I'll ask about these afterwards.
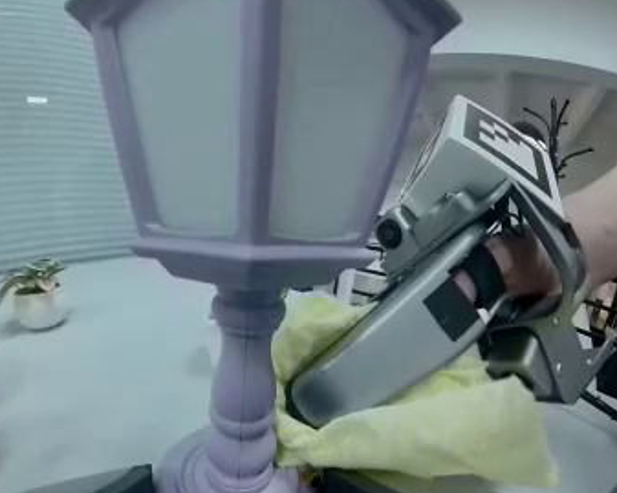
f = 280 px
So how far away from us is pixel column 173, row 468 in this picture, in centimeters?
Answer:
From where the picture was taken, pixel column 173, row 468 is about 6.5 centimetres away.
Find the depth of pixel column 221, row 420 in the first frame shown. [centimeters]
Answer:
As far as I can tell, pixel column 221, row 420 in the first frame shown is 6.1 centimetres from the camera.
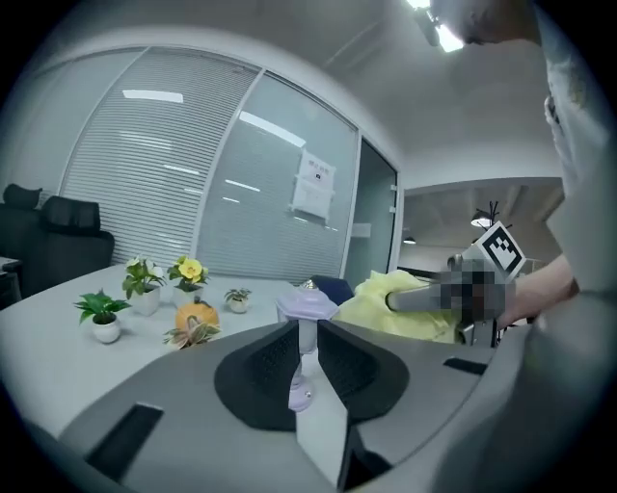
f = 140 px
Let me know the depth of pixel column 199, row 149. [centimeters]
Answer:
The range from the camera to pixel column 199, row 149 is 63.2 centimetres.
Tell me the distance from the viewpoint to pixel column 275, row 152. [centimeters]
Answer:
The range from the camera to pixel column 275, row 152 is 88.6 centimetres.
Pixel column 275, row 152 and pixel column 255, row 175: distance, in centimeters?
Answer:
The vector from pixel column 275, row 152 to pixel column 255, row 175 has a length of 23.0 centimetres.
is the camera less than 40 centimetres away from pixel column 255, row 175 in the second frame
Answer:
no
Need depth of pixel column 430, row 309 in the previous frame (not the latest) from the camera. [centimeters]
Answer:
The camera sees pixel column 430, row 309 in the previous frame (not the latest) at a depth of 9.6 centimetres.
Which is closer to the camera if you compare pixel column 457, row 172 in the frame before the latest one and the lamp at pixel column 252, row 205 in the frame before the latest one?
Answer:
The nearer to the camera, of pixel column 457, row 172 in the frame before the latest one and the lamp at pixel column 252, row 205 in the frame before the latest one, is the lamp at pixel column 252, row 205 in the frame before the latest one.
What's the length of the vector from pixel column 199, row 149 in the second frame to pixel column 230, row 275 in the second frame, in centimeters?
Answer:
Measured point to point, pixel column 199, row 149 in the second frame and pixel column 230, row 275 in the second frame are 78.3 centimetres apart.
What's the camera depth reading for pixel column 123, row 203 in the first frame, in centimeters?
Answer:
The z-distance from the camera to pixel column 123, row 203 in the first frame is 68.5 centimetres.
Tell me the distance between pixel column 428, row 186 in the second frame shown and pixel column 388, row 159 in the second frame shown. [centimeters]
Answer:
The 3D distance between pixel column 428, row 186 in the second frame shown and pixel column 388, row 159 in the second frame shown comes to 69.6 centimetres.
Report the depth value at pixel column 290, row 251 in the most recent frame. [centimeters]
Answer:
Pixel column 290, row 251 in the most recent frame is at a depth of 100.8 centimetres.
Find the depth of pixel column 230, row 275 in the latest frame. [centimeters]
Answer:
Pixel column 230, row 275 in the latest frame lies at roughly 80.5 centimetres from the camera.
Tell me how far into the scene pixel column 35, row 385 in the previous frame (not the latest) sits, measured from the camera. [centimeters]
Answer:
The camera is separated from pixel column 35, row 385 in the previous frame (not the latest) by 11.8 centimetres.
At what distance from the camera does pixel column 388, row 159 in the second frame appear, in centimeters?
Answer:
Pixel column 388, row 159 in the second frame sits 163.3 centimetres from the camera.
